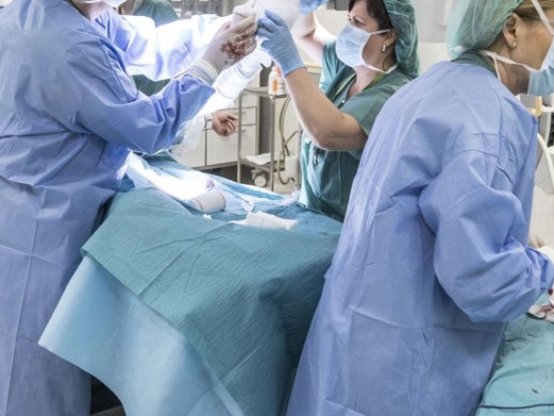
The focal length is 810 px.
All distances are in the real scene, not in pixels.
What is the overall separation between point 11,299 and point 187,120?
62 cm

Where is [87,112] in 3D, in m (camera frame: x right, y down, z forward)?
(-0.44, -0.22, 1.87)

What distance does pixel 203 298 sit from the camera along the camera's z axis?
1724 mm

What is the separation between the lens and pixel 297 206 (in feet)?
7.63

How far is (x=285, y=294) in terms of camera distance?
5.84ft

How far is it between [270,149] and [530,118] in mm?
4711

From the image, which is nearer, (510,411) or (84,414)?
(510,411)

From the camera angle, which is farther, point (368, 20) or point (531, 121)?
point (368, 20)

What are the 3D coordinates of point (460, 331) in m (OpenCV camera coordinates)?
(0.33, 0.22, 1.42)

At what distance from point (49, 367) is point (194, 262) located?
0.52 metres

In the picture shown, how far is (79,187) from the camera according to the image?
77.9 inches

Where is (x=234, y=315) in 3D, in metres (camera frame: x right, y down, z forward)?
(-0.09, 0.23, 1.72)

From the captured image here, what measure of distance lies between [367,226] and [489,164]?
0.24 meters

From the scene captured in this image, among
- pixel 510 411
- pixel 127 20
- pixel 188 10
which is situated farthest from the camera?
pixel 188 10

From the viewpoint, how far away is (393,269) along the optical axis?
139 centimetres

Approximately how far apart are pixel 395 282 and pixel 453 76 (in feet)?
1.25

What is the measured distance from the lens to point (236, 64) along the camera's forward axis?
217 cm

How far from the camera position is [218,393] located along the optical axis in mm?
1765

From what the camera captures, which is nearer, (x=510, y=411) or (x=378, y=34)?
(x=510, y=411)

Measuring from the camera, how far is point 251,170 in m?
5.92

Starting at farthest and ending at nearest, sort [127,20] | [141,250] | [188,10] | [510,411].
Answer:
[188,10]
[127,20]
[141,250]
[510,411]

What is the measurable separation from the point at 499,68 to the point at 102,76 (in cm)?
91

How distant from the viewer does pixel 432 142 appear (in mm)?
1359
